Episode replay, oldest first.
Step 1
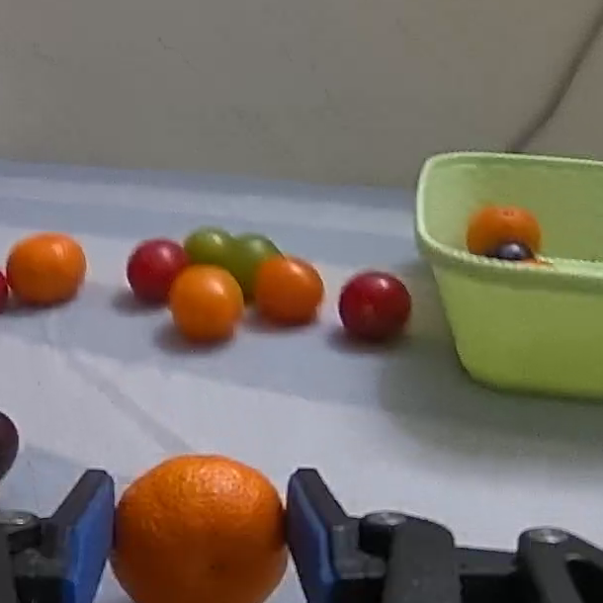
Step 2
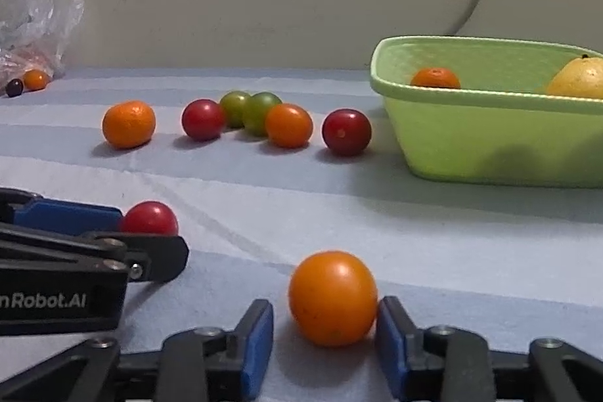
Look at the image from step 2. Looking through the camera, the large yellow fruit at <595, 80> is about 23 centimetres away.
